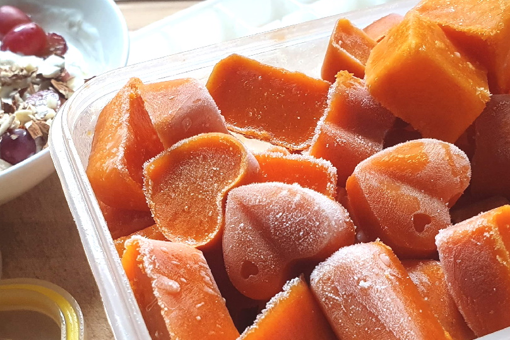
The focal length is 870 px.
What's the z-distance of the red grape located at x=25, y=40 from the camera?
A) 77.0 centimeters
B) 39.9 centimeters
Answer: B)
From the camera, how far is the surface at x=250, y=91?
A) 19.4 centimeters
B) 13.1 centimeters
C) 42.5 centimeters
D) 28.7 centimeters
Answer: D)
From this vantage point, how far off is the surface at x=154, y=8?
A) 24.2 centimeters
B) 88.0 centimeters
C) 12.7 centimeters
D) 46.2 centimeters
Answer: D)
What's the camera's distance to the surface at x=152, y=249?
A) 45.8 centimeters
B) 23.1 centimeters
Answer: B)
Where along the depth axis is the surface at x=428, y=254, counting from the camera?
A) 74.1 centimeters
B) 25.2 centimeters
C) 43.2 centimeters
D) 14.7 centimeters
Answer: B)
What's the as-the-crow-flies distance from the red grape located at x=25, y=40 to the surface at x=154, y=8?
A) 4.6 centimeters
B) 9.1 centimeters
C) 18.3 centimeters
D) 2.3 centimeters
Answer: B)
